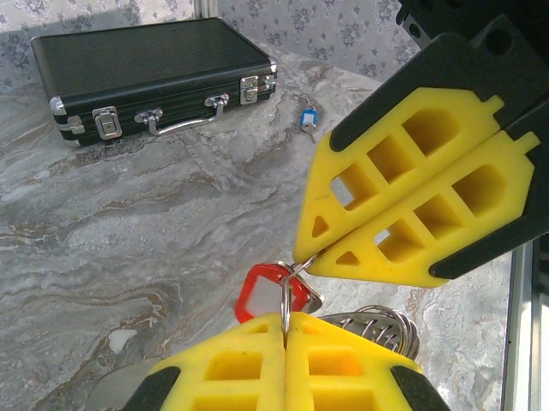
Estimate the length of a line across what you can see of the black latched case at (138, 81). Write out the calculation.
Physical size ≈ 29.1 cm
Opposite edges: (46, 92), (276, 66)
Size in pixels = sqrt((276 - 46)^2 + (92 - 66)^2) = 231 px
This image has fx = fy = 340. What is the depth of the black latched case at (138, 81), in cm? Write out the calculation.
Depth = focal length * physical size / size in pixels = 340 * 29.1 / 231 = 42.8 cm
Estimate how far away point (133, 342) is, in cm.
27.3
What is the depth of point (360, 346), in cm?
7.1
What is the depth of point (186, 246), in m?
0.341
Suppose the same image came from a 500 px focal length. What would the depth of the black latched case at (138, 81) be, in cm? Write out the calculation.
Depth = focal length * physical size / size in pixels = 500 * 29.1 / 231 = 63.0 cm
